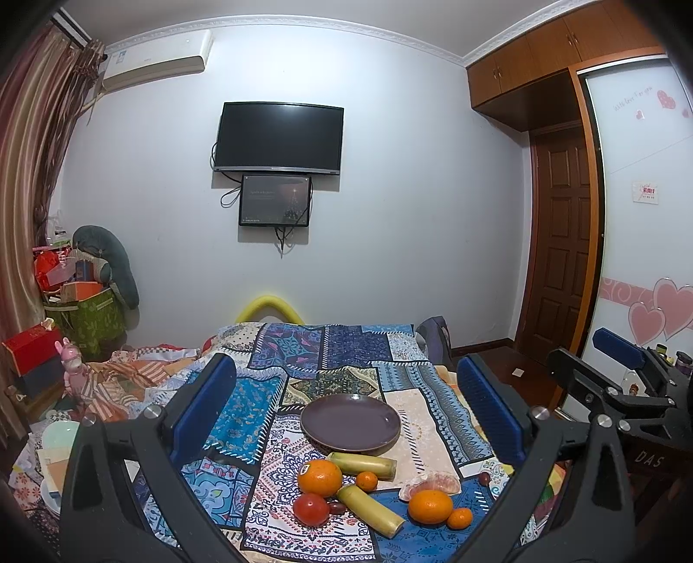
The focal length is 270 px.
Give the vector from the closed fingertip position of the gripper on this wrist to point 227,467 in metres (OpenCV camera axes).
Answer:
(-0.187, 0.259, 0.176)

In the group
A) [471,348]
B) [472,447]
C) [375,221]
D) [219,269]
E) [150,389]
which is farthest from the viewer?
[471,348]

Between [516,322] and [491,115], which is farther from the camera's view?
[516,322]

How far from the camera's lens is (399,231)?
1.664 metres

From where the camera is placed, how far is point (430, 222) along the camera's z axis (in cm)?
171.0

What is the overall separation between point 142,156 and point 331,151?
3.948 ft

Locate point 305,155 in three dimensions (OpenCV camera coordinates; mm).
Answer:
(-238, -693, 1367)

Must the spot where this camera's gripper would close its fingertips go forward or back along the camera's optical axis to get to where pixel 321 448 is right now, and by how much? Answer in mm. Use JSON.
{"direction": "forward", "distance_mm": 272}

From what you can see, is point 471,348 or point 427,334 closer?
point 427,334

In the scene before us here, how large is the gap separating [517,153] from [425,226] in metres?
1.262

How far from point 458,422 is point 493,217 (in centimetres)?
183.5

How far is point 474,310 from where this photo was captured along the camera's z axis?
1.966 m

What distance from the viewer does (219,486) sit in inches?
10.60

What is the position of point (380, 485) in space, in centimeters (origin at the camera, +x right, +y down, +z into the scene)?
(5.1, 32.1, 32.1)

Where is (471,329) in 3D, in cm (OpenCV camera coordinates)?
(101.5, 41.8, 199.9)

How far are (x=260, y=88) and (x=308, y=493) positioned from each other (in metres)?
1.834

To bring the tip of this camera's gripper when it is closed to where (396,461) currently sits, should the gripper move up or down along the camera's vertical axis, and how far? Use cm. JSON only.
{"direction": "down", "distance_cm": 25.7}

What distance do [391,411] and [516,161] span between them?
7.655 feet

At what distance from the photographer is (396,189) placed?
1609 millimetres

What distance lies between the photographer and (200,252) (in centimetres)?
138.0

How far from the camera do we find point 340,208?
1.544 m

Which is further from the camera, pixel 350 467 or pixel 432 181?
pixel 432 181

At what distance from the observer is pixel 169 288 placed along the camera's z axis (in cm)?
135.7

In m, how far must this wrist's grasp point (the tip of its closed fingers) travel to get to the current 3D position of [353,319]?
1.585

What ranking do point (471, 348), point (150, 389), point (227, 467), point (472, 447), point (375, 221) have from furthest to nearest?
point (471, 348)
point (375, 221)
point (150, 389)
point (472, 447)
point (227, 467)

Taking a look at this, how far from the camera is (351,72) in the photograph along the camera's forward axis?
1374mm

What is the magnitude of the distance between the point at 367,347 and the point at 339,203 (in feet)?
3.261
